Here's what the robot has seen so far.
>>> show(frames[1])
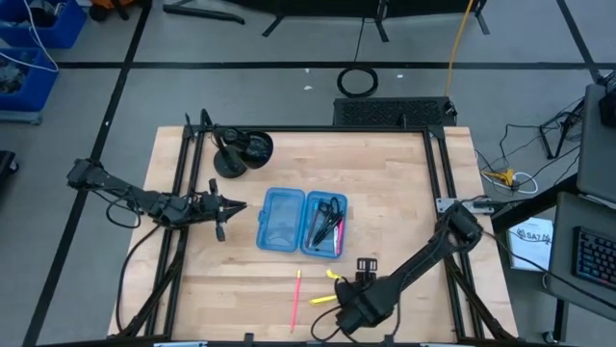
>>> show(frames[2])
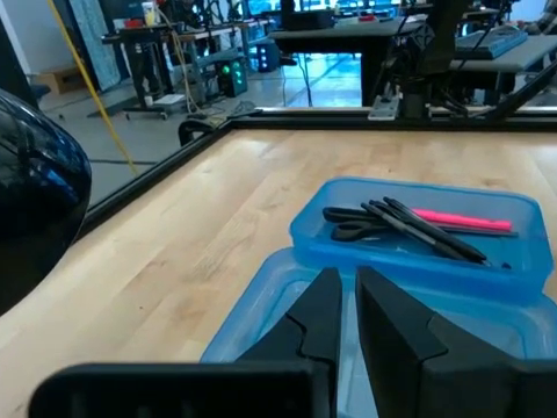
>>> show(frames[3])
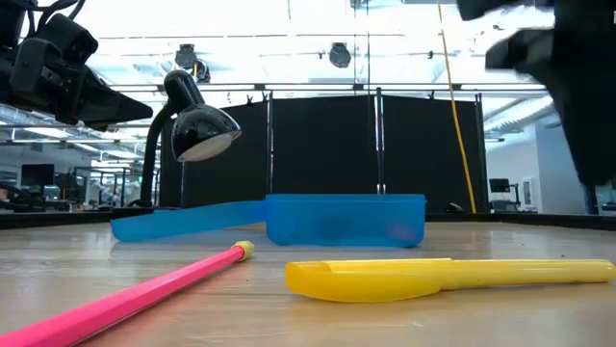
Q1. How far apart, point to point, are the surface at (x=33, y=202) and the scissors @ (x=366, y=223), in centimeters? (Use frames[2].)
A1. 28.8

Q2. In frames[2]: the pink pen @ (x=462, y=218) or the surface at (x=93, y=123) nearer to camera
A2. pink pen @ (x=462, y=218)

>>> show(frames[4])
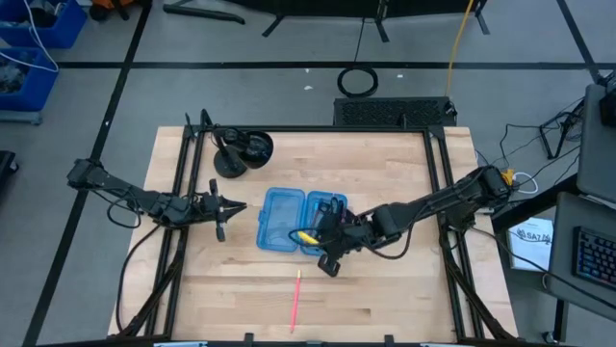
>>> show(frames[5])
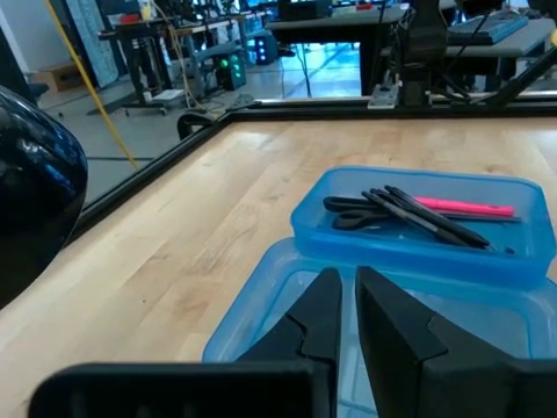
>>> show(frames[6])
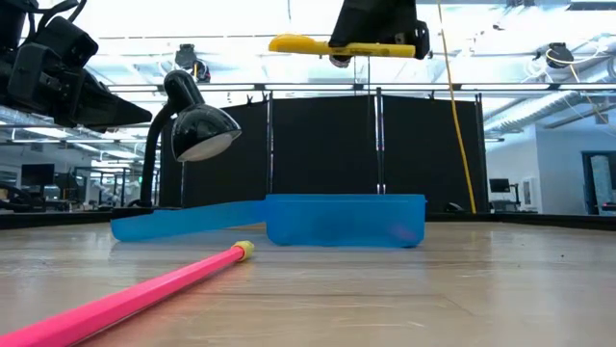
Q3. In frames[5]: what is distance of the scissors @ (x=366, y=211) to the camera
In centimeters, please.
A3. 38.3

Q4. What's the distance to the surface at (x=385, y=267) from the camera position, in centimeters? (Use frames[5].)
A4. 30.5

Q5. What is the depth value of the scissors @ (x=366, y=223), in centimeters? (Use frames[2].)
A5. 38.2

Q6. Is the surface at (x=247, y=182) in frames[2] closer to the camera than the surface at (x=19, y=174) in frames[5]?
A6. no

